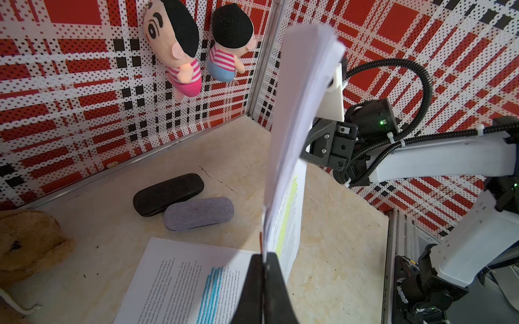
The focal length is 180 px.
Suppose two grippers wait at opposite side edges of the image. Which one, right or left, has the shorter reach to the brown teddy bear?
[A] left
[B] right
[A] left
If a plan requires the brown teddy bear to be right of the gripper in the camera view, is that requirement met?
[A] no
[B] yes
[A] no
